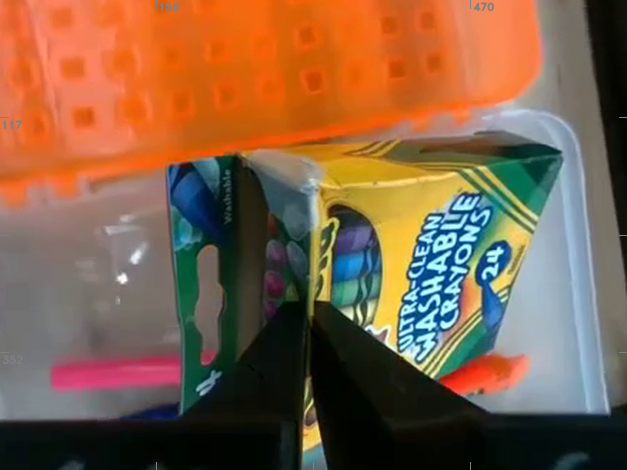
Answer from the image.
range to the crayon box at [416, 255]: 4.7 in
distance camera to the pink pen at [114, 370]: 6.5 in
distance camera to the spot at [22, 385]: 6.1 in
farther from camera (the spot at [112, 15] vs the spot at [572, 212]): the spot at [572, 212]
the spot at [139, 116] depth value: 6.4 in
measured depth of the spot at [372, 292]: 4.6 in
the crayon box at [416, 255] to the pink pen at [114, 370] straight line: 4.6 in
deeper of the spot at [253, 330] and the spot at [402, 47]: the spot at [402, 47]
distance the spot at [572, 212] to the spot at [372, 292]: 5.6 in
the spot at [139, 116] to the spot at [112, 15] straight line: 1.5 in
